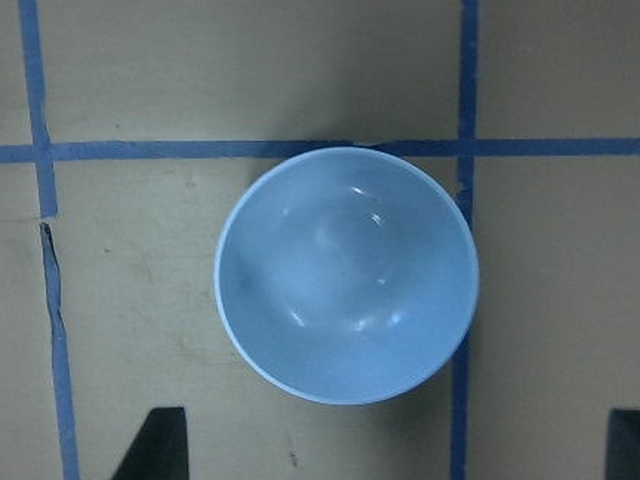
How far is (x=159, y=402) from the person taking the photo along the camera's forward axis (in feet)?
1.409

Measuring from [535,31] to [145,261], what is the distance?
10.17 inches

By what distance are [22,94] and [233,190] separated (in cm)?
12.8

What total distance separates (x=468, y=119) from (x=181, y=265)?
0.188 meters

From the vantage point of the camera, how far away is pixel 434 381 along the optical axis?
16.93 inches

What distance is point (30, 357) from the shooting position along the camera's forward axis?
1.378 ft

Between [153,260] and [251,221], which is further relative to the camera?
[153,260]

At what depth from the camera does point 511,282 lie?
0.414m

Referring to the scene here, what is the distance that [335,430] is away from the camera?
437 mm

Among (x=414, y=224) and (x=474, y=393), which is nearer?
(x=414, y=224)

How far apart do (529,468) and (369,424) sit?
10.6 centimetres

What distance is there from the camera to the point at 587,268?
0.411 metres

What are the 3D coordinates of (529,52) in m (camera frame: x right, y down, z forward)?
(0.117, -0.105, 0.378)

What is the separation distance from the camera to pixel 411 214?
0.377 metres

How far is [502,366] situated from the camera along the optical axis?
0.427m

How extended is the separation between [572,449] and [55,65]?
387mm

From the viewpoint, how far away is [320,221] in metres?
0.392

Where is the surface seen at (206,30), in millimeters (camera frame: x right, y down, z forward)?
(-62, -116, 373)

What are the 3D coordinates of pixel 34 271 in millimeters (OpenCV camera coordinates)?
(-168, 19, 406)

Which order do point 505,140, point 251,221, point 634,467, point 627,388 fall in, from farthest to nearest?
1. point 627,388
2. point 505,140
3. point 251,221
4. point 634,467

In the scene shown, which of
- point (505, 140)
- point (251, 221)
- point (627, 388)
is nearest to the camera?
point (251, 221)

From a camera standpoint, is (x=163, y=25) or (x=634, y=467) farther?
(x=163, y=25)

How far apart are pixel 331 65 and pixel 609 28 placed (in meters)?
0.156
